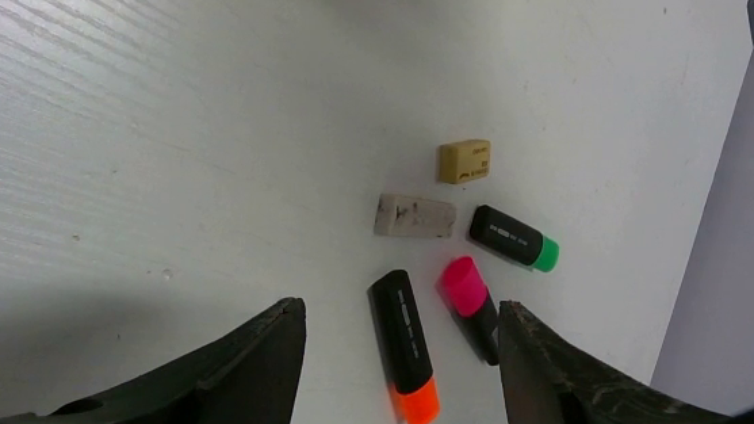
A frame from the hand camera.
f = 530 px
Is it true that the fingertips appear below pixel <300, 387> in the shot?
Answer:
nope
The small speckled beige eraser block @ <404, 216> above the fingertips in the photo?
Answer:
yep
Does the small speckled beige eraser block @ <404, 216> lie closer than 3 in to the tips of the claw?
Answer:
nope
